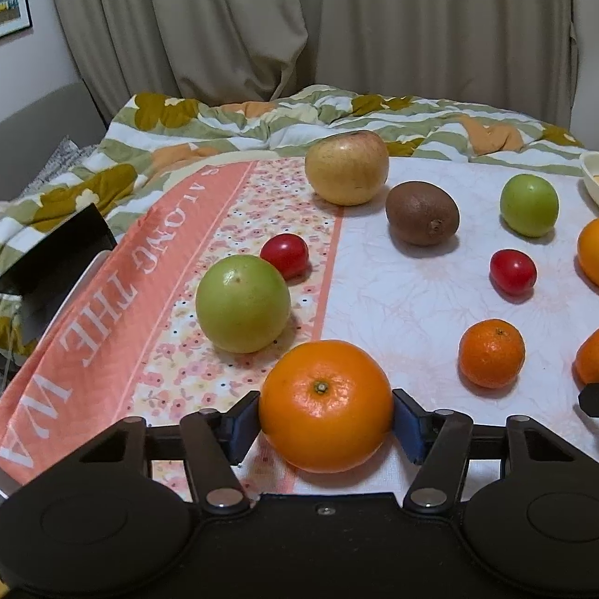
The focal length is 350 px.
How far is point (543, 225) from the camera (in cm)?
23.1
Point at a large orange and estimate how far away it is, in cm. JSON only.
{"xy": [325, 399], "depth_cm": 12.5}
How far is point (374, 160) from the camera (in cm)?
25.3
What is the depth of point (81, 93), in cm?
101.2
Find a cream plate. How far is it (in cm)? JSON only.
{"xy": [595, 162], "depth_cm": 30.2}
